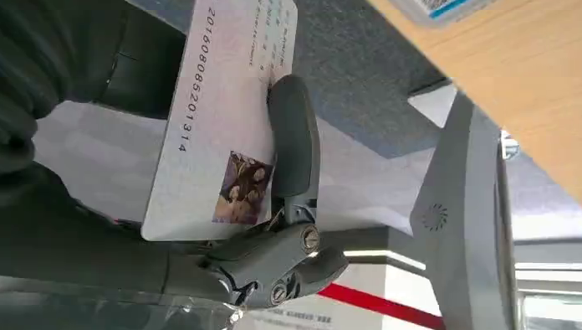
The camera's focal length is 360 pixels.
[request] Could you estimate how far the point at <446, 224> is from the camera (m)?
[reply] Around 1.17 m.
[request] depth from camera for the point at <456, 170>
(Unit: m)
[reply] Around 1.22 m.
[request] Please determine how far apart the point at <429, 243> and the point at <456, 170> are. (Unit: m)
[reply] Around 0.26 m.
[request] Work out how far the point at <560, 251> is from the camera's viewpoint. (Unit: m)
[reply] Around 2.96 m.
[request] Is the point at <429, 243> less than 2 m from the camera? Yes or no?
[reply] Yes.
